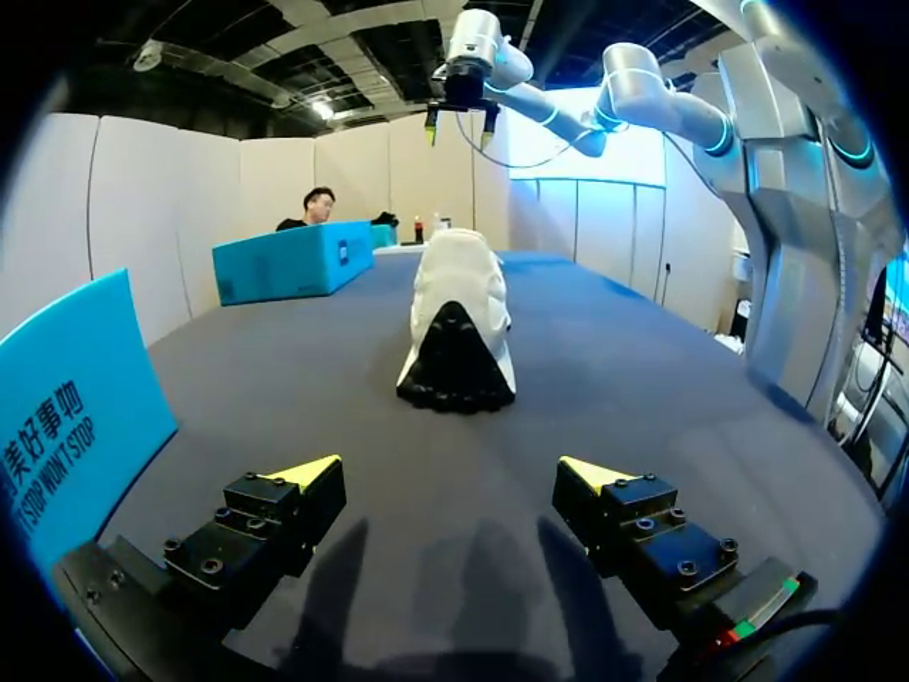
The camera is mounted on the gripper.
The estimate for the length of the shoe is 12.5 centimetres.
